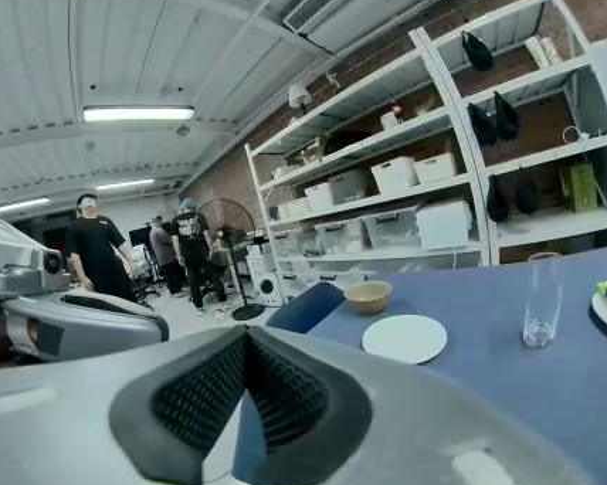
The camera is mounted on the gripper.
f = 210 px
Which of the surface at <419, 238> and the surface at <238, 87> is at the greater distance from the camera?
surface at <238, 87>
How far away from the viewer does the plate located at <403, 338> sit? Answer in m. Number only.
0.40
